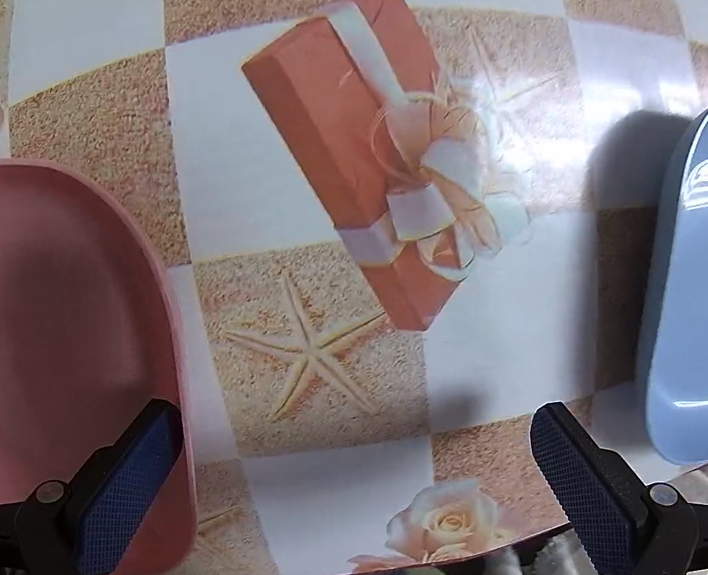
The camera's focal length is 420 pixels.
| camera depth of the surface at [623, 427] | 130 millimeters |
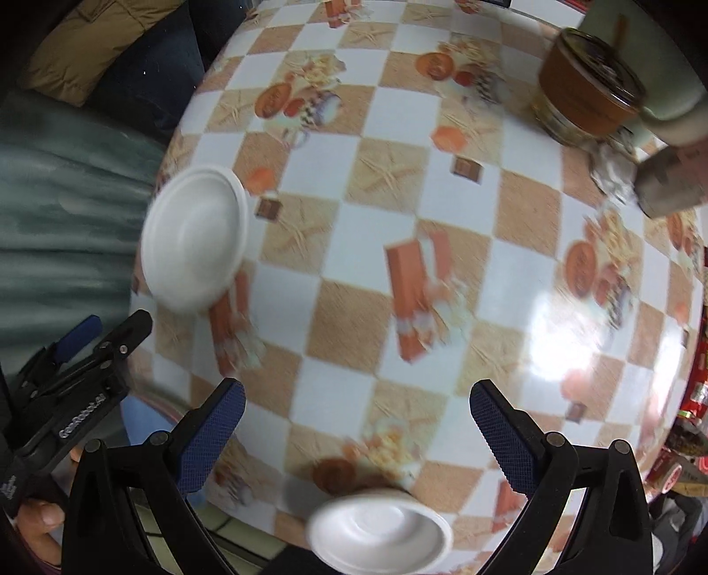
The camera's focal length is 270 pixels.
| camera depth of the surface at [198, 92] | 245 millimeters |
